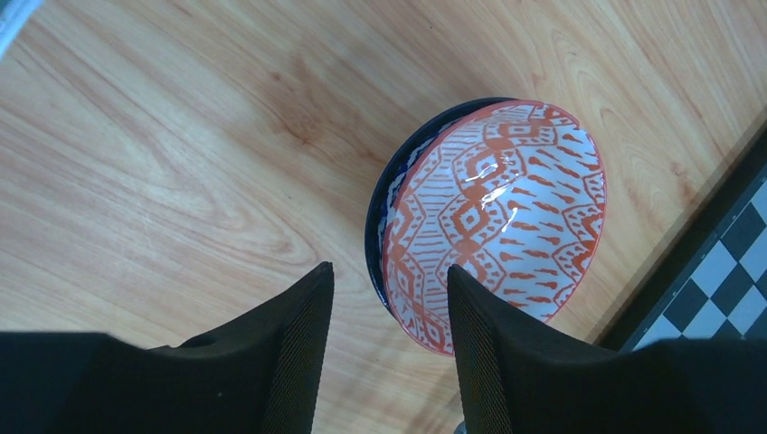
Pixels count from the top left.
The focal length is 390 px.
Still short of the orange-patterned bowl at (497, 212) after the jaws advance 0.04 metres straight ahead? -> Yes
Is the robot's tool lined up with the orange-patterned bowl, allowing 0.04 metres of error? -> No
